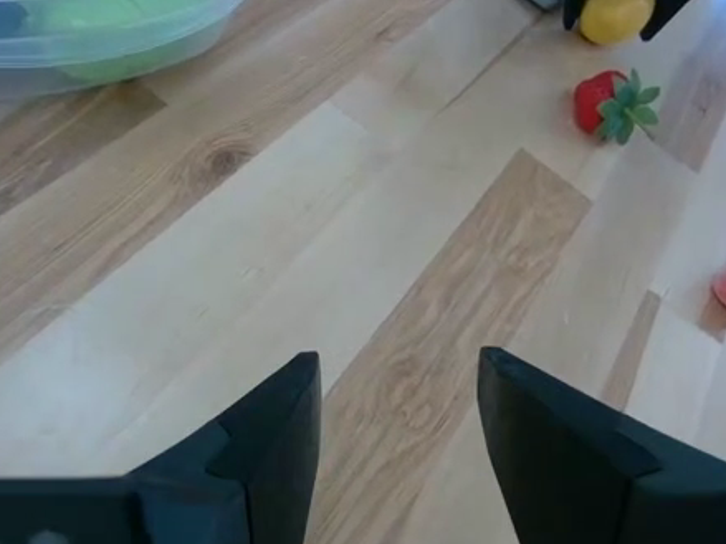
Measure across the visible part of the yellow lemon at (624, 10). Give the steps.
Actual size: about 3.8 cm
Opposite edges: (582, 10), (652, 10)
Size in pixels = 652 - 582 = 70 px
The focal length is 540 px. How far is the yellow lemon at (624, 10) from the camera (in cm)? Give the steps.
Depth = focal length * actual size / size in pixels = 540 * 3.8 / 70 = 29.3 cm
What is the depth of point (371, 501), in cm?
18.0
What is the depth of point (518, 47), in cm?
31.6
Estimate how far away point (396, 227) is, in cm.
23.4
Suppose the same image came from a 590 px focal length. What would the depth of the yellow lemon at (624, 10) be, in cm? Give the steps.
Depth = focal length * actual size / size in pixels = 590 * 3.8 / 70 = 32.0 cm
